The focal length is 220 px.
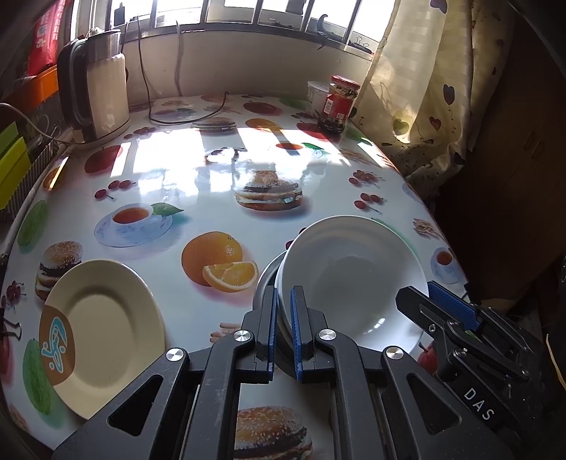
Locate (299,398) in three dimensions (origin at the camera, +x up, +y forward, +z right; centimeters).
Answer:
(-14.1, 15.1, 1.6)

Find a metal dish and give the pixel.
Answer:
[264,283]

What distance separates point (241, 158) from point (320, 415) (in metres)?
0.351

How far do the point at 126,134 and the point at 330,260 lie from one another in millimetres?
449

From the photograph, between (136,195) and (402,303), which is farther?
(136,195)

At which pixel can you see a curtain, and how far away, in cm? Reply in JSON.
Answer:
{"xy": [417, 88], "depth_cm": 39.6}

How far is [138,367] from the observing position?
0.117 m

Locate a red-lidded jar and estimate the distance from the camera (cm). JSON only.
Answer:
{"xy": [340, 103], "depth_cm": 38.8}

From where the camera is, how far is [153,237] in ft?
0.702

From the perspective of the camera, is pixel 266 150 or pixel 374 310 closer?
pixel 374 310

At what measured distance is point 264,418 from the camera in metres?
0.135

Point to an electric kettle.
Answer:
(96, 96)

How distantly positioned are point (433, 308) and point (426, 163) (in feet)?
2.097

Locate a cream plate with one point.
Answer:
(103,340)

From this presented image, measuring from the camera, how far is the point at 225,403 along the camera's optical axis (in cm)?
4.5

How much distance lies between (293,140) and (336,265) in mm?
315

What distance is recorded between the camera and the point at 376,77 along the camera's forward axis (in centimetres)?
45.9

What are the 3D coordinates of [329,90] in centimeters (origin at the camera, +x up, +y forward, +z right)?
(31.7, 38.3, 10.5)

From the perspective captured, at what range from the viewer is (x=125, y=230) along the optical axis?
20.9 centimetres

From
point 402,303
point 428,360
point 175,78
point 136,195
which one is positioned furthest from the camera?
point 175,78

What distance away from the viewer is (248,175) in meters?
0.303

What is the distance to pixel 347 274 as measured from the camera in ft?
0.527
